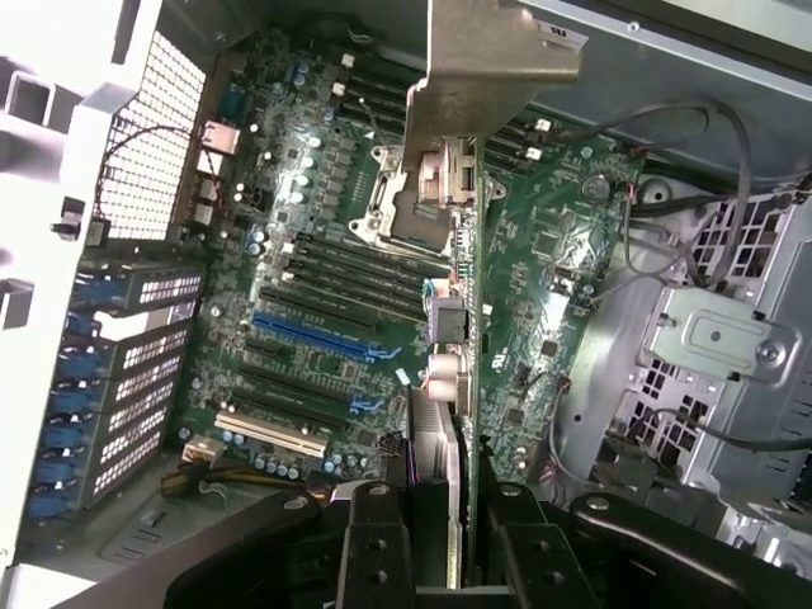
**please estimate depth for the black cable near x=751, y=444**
roughly 30.5 centimetres

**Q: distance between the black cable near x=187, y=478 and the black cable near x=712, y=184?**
roughly 43.8 centimetres

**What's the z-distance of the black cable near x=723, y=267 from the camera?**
roughly 29.9 centimetres

